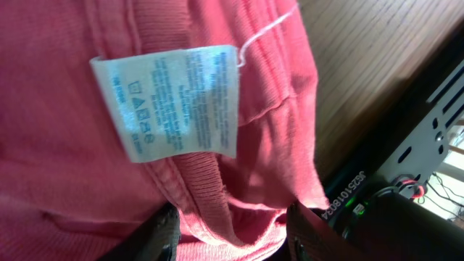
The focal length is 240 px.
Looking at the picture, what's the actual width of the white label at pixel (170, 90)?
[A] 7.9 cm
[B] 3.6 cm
[B] 3.6 cm
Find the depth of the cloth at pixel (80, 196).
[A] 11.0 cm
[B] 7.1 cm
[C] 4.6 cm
[B] 7.1 cm
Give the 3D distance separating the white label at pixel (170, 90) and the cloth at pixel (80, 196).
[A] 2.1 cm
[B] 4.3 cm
[B] 4.3 cm
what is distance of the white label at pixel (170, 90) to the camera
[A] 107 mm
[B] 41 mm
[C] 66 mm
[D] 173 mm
[C] 66 mm
